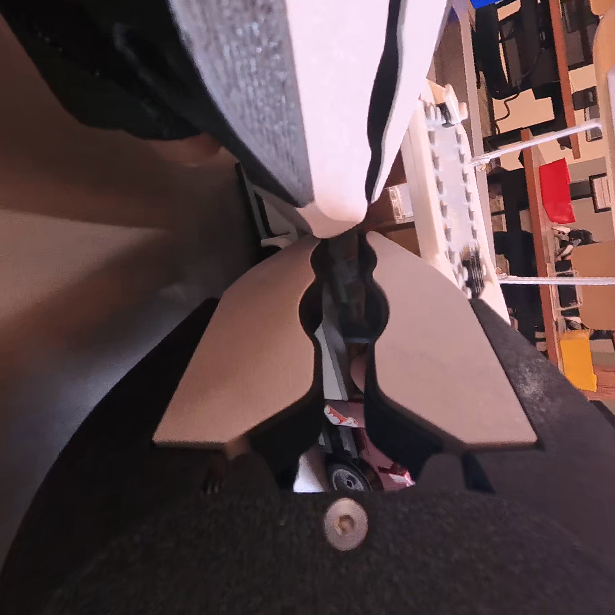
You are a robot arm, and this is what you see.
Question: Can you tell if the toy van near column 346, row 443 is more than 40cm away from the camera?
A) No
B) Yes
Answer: A

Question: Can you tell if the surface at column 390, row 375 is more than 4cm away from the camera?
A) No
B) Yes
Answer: B

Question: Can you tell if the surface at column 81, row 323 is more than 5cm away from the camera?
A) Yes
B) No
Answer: A

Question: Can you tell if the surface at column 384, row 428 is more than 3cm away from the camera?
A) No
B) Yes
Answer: B

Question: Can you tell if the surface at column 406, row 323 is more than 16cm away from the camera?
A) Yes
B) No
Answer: B

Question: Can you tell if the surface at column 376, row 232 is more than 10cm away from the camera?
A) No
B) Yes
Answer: B

